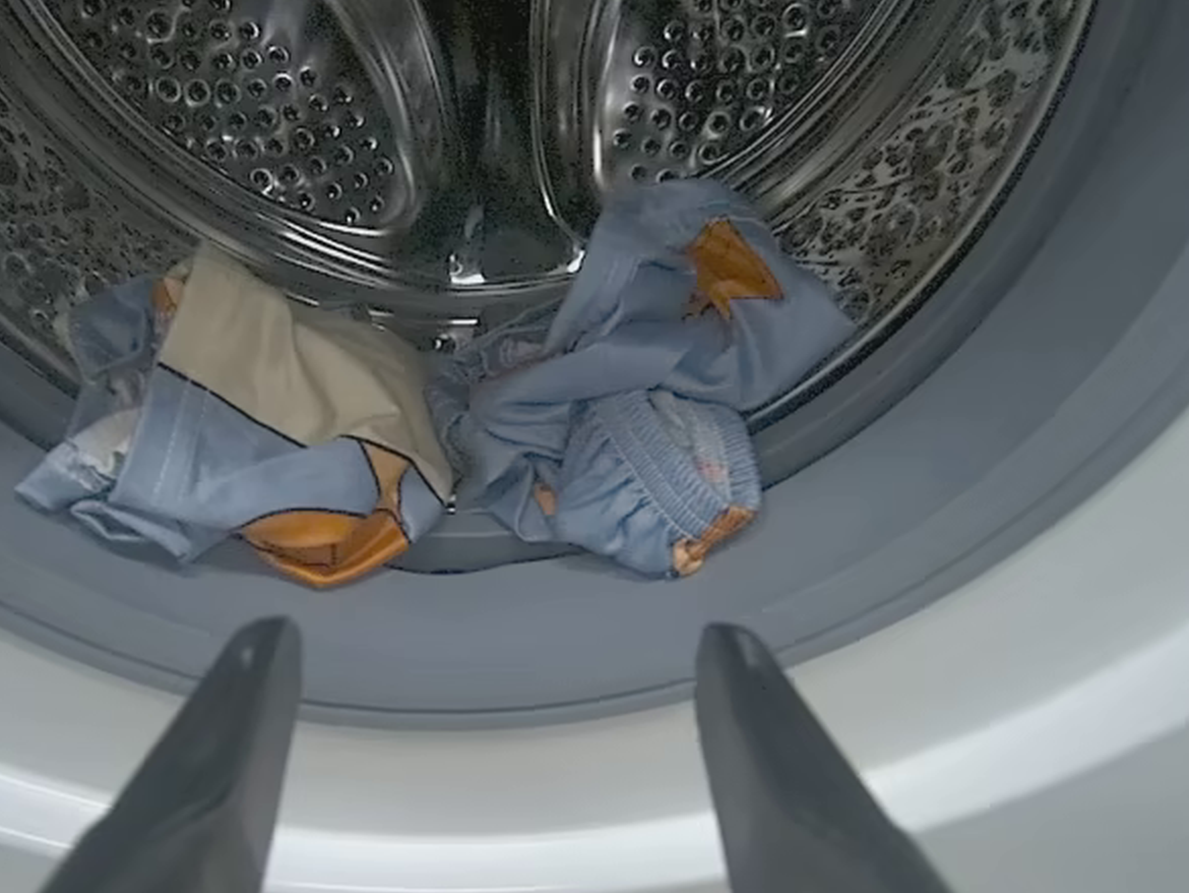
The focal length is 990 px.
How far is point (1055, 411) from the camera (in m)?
0.21
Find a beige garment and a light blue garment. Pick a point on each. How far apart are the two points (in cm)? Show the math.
Beige garment: pixel (295, 363), depth ≈ 30.1 cm
Light blue garment: pixel (592, 397), depth ≈ 30.3 cm
Difference in the image plane ≈ 9.1 cm
Depth difference = 30.3 - 30.1 = 0.2 cm
Total distance = sqrt(difference in the image plane^2 + depth difference^2) = sqrt(9.1^2 + 0.2^2) = 9.1 cm
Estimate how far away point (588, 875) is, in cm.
34.3
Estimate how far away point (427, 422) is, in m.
0.33
